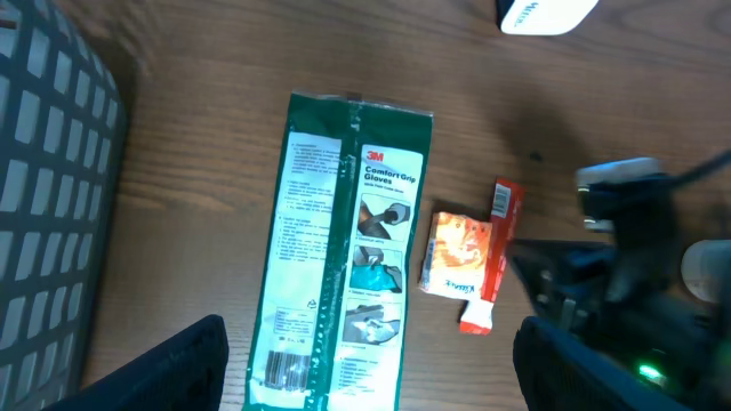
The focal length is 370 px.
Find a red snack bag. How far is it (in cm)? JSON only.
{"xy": [475, 324], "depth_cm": 35.5}
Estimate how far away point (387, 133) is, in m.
0.357
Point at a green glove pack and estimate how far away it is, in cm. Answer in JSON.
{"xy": [326, 357], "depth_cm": 32.3}
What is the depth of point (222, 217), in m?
0.335
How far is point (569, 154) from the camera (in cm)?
39.7
